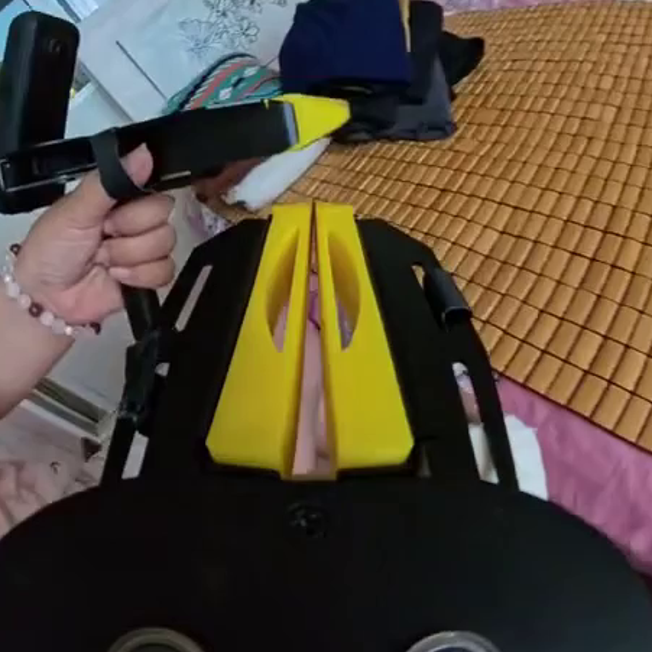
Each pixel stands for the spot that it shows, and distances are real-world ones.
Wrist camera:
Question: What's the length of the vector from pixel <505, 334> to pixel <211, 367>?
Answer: about 38.7 centimeters

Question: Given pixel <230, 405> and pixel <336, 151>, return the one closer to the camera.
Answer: pixel <230, 405>

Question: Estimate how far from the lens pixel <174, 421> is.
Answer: about 6.8 centimeters

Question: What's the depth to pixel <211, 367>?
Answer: about 7.6 centimeters

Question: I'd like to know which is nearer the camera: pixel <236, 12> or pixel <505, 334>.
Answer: pixel <505, 334>

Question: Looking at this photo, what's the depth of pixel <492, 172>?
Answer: about 51.7 centimeters

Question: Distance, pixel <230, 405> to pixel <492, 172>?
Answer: about 55.8 centimeters

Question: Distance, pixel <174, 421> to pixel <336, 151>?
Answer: about 77.1 centimeters

